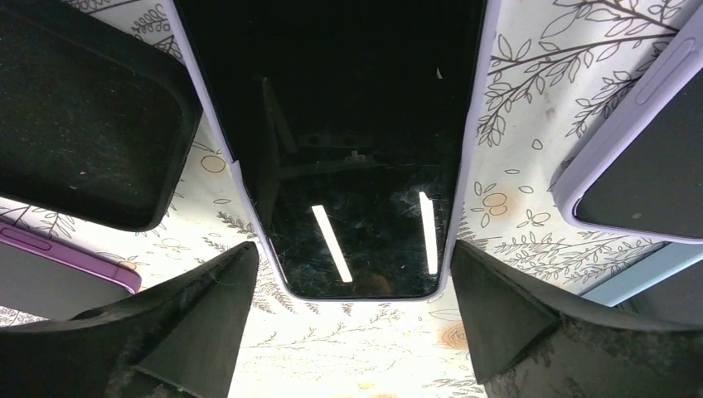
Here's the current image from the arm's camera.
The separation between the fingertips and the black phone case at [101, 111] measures 3.8 inches.
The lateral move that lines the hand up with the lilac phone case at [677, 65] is 3.2 inches to the right.
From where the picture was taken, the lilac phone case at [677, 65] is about 3.5 inches away.
